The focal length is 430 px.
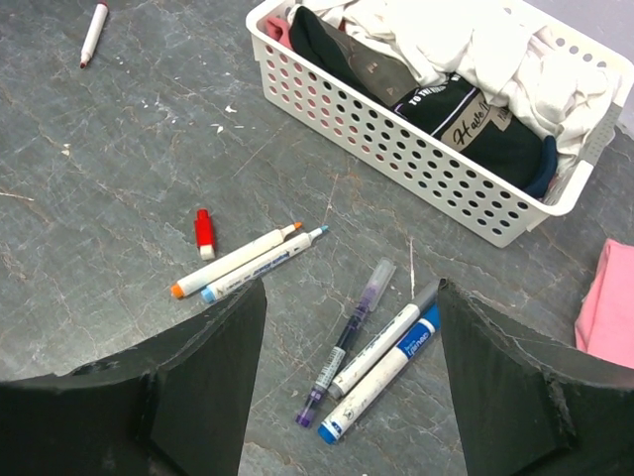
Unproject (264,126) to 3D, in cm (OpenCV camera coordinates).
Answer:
(-4.8, -10.4, 40.7)

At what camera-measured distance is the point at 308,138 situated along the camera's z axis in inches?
15.93

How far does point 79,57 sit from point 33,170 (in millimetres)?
131

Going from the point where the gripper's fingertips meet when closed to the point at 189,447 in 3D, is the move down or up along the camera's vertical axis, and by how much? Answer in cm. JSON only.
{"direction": "down", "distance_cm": 2.3}

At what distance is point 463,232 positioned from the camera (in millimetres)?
371

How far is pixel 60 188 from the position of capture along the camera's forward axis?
0.366 meters

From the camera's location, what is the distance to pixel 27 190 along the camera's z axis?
36.3cm

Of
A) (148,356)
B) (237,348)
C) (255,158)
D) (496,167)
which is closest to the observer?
(148,356)

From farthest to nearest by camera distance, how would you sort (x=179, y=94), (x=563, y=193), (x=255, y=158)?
(x=179, y=94)
(x=255, y=158)
(x=563, y=193)

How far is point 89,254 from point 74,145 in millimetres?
107

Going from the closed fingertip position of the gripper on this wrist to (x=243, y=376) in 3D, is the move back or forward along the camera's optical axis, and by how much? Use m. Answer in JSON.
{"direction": "back", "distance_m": 0.030}

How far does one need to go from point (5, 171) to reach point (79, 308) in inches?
5.56

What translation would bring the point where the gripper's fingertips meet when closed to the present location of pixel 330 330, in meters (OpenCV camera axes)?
(-0.001, 0.053, 0.178)

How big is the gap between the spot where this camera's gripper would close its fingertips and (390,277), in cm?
20.0

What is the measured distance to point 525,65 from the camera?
0.340 m

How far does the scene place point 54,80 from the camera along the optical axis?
415 millimetres

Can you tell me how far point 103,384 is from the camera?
61 millimetres

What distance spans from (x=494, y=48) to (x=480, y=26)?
0.074 ft

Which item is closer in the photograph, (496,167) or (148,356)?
(148,356)

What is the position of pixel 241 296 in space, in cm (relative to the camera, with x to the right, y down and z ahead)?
(-2.1, 1.6, 12.4)

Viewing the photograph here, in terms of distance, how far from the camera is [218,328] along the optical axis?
0.327 ft

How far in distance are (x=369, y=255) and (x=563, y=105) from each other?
0.650 feet

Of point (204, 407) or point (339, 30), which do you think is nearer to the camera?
point (204, 407)

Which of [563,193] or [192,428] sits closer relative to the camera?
[192,428]

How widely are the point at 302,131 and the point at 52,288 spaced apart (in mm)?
240

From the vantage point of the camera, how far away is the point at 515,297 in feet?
1.136

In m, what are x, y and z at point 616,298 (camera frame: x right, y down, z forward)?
(0.238, 0.049, 0.318)
